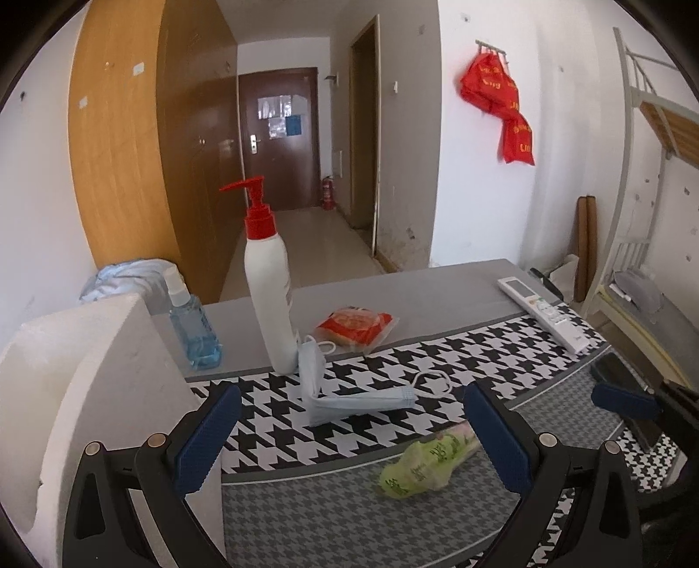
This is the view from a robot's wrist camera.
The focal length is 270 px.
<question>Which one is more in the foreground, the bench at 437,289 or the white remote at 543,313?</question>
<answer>I'd say the white remote.</answer>
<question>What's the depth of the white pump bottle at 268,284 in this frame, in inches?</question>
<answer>The camera is 8.7in from the white pump bottle at 268,284.</answer>
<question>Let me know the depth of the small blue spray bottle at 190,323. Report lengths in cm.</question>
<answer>Depth: 25.2cm.</answer>
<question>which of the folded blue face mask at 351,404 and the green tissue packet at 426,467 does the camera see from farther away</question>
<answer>The folded blue face mask is more distant.</answer>
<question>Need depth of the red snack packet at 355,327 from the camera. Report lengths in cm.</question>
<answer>I'd say 31.1cm.</answer>
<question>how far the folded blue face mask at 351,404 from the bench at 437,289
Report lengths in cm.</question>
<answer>Straight line: 27.0cm.</answer>
